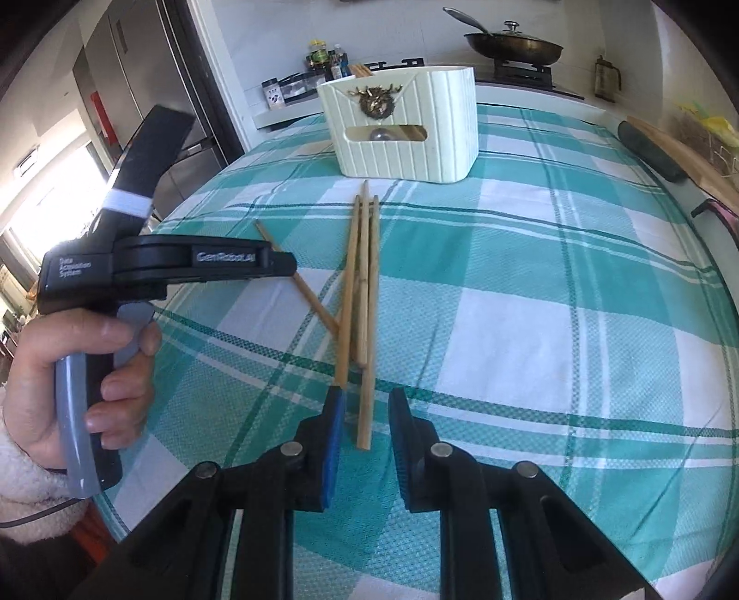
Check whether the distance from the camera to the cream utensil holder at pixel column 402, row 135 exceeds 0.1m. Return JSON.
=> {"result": true}
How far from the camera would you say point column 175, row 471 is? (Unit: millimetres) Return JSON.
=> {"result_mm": 133}
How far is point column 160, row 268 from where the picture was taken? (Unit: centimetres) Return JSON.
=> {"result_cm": 9.2}
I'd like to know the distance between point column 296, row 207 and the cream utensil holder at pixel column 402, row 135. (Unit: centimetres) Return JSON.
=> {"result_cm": 14.2}
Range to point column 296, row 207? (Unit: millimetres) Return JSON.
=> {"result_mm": 299}
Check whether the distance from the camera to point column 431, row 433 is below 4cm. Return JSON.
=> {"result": false}
